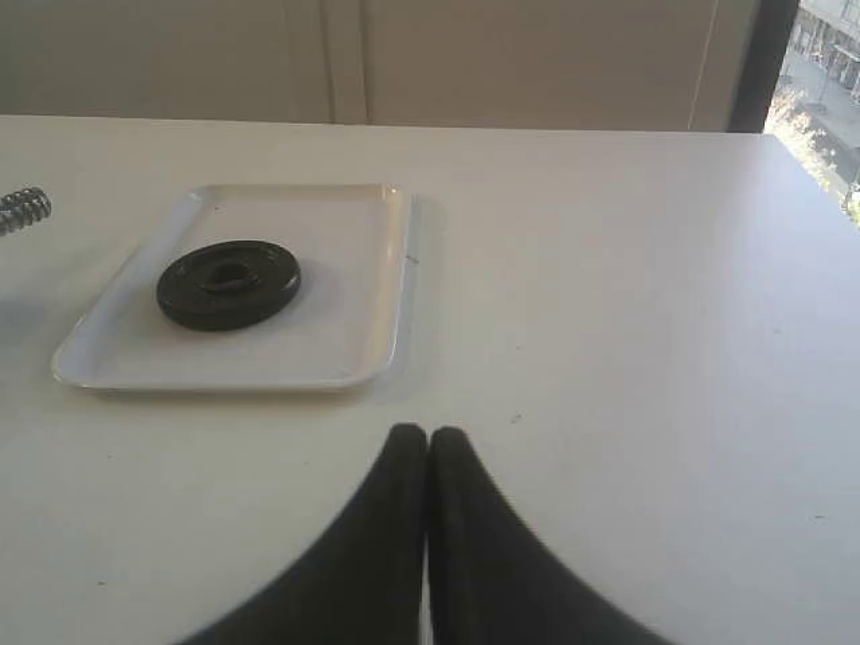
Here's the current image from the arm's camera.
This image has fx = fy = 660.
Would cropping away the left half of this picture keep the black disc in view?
No
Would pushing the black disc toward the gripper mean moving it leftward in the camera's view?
No
